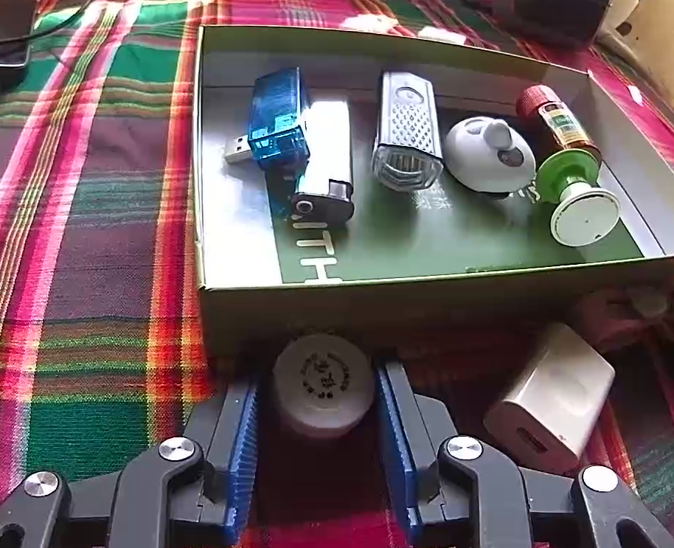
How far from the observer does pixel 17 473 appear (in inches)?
3.77

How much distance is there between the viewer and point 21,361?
115 millimetres

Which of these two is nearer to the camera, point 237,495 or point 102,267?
point 237,495

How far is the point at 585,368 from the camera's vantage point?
0.431 feet

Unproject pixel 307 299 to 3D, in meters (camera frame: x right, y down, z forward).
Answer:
(-0.007, 0.006, 0.111)

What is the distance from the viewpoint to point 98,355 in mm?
123

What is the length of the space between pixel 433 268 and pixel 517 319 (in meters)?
0.04

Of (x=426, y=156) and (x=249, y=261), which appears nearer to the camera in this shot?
(x=249, y=261)

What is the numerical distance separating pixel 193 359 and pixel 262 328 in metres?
0.03

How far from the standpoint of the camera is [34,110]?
180mm

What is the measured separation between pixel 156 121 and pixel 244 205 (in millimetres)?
68

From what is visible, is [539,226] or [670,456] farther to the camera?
[539,226]

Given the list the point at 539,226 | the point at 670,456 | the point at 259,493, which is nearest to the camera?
the point at 259,493

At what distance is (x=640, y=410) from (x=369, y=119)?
0.18 metres

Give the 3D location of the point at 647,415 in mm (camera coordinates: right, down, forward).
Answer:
(127, 60, 148)

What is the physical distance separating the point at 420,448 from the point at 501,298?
0.07 meters

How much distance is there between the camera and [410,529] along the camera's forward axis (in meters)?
0.07

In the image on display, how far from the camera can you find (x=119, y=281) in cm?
13.8

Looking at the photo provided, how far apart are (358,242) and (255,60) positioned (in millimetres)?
108

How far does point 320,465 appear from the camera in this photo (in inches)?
4.71

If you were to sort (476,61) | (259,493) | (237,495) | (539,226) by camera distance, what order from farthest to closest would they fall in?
(476,61)
(539,226)
(259,493)
(237,495)

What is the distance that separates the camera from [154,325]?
133mm

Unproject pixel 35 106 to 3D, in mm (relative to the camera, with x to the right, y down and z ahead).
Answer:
(-152, -83, 181)
